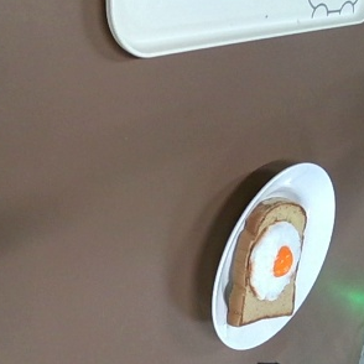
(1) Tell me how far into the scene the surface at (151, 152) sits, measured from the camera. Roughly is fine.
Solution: 39 centimeters.
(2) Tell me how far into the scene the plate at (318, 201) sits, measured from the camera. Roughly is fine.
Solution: 58 centimeters.
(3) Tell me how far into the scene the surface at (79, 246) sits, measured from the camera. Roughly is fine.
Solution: 36 centimeters.
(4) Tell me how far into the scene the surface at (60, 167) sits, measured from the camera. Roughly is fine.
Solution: 33 centimeters.
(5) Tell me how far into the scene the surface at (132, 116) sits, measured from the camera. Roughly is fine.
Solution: 36 centimeters.
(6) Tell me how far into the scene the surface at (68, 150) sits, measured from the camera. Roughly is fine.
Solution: 33 centimeters.
